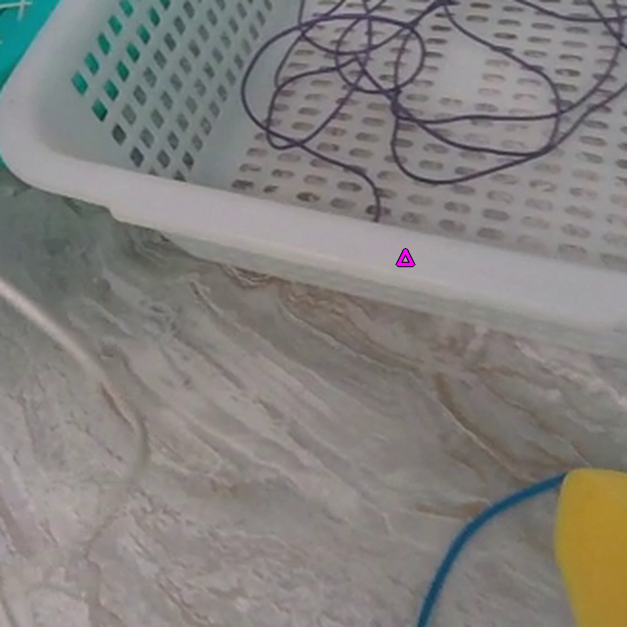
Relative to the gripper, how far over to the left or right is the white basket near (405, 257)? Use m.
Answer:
My estimate is 0.04 m to the right.
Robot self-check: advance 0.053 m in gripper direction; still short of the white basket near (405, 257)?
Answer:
Yes.
